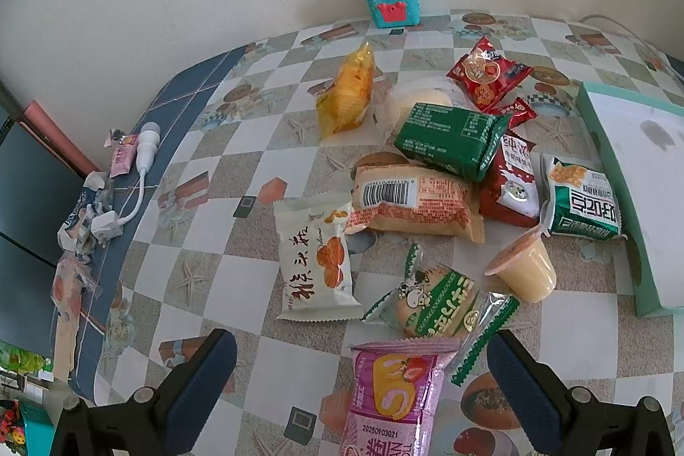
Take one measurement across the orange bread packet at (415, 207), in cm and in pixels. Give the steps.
Physical span ≈ 4.7 cm
Opposite edges: (414, 232), (419, 166)
Span in pixels = √((419 - 414)² + (232 - 166)²) = 66 px
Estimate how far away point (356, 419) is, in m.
0.142
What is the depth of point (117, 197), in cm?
37.8
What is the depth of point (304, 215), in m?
0.201
